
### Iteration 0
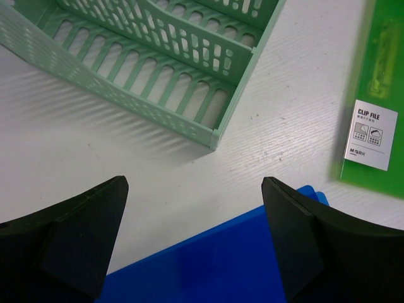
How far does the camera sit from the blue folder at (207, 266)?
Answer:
About 26.4 cm.

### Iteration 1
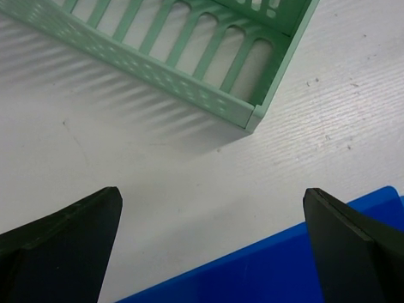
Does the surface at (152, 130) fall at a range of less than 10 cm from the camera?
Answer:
No.

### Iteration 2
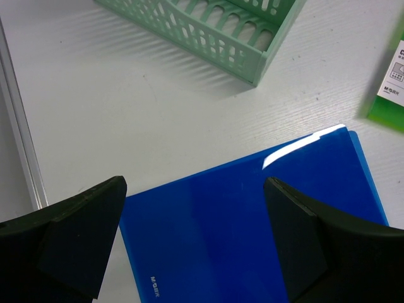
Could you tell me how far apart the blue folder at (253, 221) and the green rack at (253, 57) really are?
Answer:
About 18.9 cm.

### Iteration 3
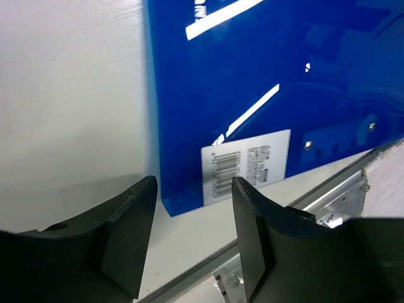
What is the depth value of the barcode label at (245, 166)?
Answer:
About 18.4 cm.
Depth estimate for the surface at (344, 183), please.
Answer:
About 26.2 cm.
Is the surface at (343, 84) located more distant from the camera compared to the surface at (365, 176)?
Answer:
No.
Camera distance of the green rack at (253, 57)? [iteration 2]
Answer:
About 23.9 cm.
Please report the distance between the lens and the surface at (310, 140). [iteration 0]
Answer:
About 28.3 cm.
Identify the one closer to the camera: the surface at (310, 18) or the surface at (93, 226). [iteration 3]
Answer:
The surface at (93, 226).
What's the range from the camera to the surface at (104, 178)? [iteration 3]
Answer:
About 14.5 cm.
